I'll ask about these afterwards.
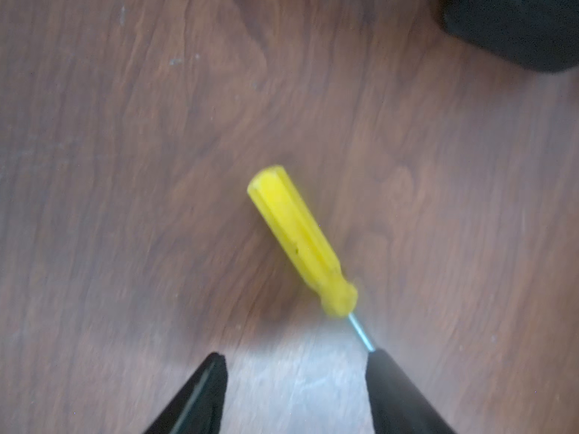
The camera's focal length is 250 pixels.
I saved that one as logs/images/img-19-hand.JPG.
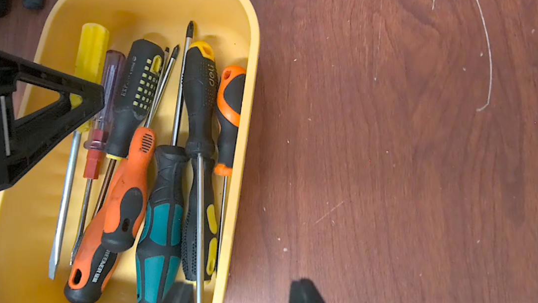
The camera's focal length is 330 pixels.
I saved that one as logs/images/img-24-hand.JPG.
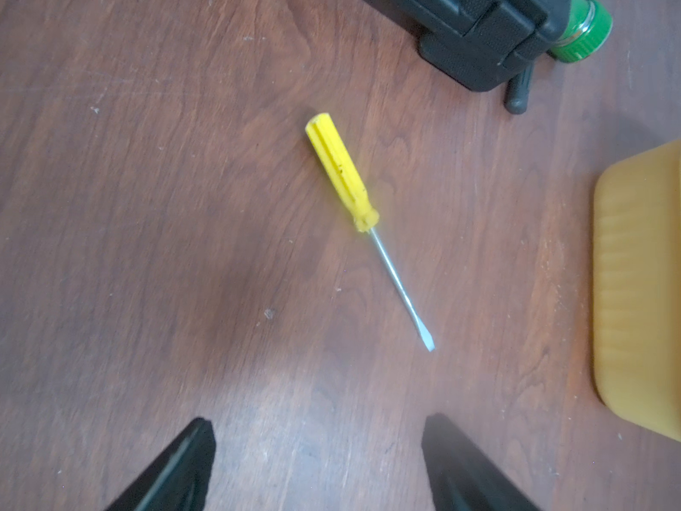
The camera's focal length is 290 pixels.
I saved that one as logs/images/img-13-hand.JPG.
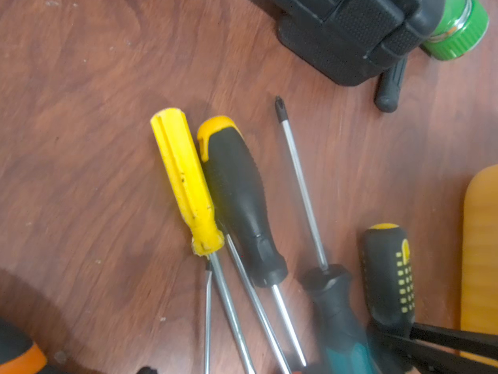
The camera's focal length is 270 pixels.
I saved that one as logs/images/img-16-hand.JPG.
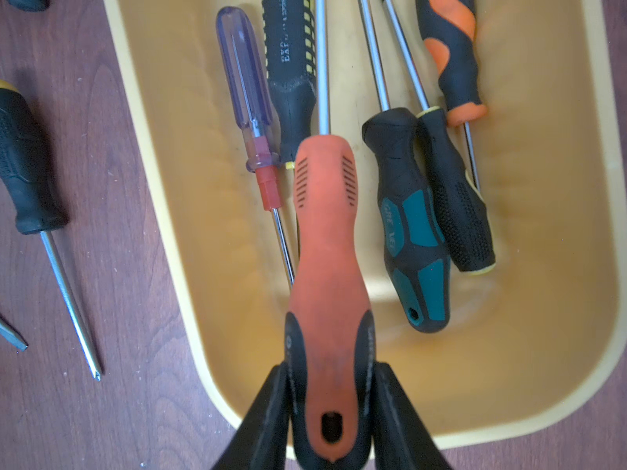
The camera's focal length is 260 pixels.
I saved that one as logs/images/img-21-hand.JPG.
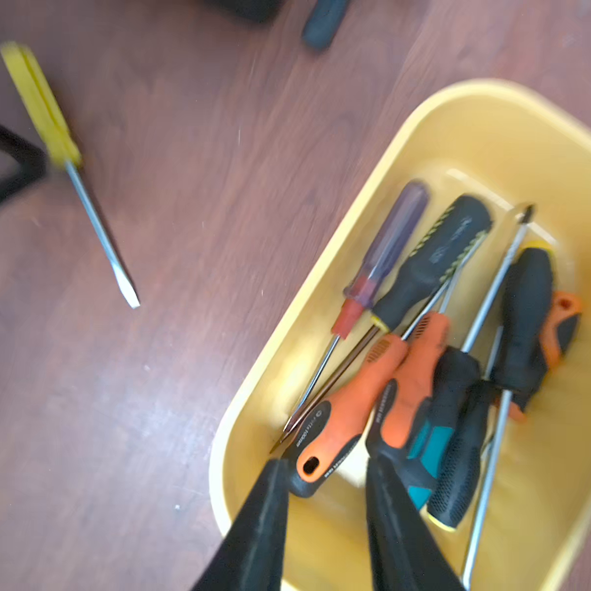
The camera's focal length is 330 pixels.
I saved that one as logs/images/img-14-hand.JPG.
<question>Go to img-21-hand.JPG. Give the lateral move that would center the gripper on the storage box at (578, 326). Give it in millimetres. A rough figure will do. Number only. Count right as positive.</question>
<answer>97</answer>
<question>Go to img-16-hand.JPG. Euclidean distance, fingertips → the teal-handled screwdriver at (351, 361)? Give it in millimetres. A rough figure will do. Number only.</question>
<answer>91</answer>
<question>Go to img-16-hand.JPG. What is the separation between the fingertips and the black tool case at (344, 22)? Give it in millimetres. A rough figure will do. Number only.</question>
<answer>168</answer>
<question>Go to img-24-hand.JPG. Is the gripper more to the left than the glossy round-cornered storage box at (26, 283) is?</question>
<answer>no</answer>
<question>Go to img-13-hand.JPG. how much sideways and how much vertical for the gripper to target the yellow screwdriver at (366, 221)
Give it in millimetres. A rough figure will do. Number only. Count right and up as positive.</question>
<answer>(28, 27)</answer>
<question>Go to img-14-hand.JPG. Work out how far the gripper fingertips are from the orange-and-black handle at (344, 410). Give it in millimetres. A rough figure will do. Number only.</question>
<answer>93</answer>
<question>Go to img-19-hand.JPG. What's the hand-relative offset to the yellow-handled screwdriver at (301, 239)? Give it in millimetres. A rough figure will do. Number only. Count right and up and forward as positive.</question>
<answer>(1, 32, 28)</answer>
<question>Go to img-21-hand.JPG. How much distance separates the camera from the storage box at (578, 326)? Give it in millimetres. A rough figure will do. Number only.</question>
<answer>105</answer>
